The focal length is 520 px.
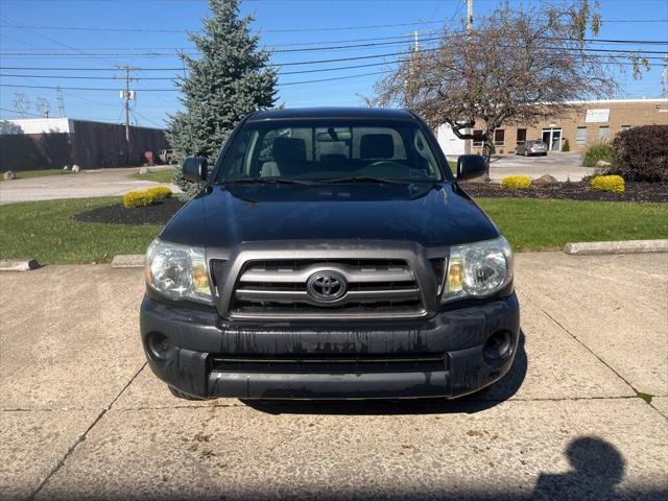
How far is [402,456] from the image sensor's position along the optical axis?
8.67 ft

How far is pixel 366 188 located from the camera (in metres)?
3.33

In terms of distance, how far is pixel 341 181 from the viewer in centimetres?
349

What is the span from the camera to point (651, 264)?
614cm

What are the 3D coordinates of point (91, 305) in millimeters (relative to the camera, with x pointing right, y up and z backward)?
(-2380, -537, -5133)

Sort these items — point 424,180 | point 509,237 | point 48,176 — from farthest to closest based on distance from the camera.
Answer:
1. point 48,176
2. point 509,237
3. point 424,180

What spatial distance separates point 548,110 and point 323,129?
14.2 meters

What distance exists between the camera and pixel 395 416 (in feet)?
9.83

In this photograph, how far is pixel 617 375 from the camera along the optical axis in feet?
11.5

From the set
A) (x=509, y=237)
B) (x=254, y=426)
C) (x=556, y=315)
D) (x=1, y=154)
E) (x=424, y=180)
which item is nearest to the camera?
(x=254, y=426)

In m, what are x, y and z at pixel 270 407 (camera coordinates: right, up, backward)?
(-0.38, -0.94, -3.13)

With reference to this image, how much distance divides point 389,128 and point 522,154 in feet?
151

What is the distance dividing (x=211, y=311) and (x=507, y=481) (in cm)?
161

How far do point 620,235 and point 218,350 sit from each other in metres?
6.88

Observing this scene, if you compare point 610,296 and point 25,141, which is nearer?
point 610,296

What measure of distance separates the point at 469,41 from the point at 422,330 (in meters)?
14.3

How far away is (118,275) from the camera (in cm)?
621

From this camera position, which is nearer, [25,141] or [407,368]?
[407,368]

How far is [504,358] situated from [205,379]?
4.80 feet

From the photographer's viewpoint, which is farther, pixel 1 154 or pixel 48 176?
pixel 1 154

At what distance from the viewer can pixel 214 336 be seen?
2.42 m

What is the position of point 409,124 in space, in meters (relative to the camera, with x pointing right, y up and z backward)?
(0.60, 1.00, -4.16)

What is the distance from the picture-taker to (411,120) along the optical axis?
4.21m
